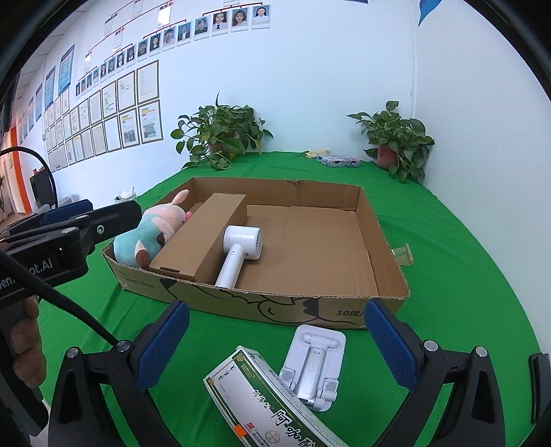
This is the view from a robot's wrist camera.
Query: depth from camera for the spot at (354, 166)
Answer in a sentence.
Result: The depth is 976 mm.
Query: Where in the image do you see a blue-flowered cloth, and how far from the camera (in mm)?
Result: I can't see the blue-flowered cloth here.
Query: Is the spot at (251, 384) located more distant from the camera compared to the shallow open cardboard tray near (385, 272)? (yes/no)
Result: no
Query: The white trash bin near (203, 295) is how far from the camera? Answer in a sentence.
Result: I can't tell, because I don't see any white trash bin.
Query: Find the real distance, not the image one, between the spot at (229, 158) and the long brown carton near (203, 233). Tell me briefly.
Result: approx 802 mm
